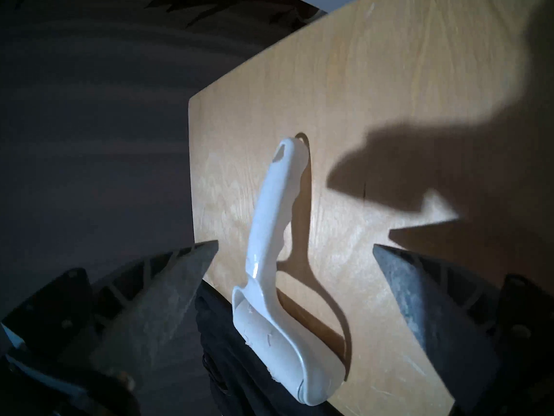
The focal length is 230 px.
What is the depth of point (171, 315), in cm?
7.5
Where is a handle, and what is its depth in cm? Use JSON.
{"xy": [280, 188], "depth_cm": 16.4}
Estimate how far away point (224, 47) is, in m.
0.996
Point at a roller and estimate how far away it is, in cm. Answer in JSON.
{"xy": [299, 361], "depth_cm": 14.8}
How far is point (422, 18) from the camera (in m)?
0.102
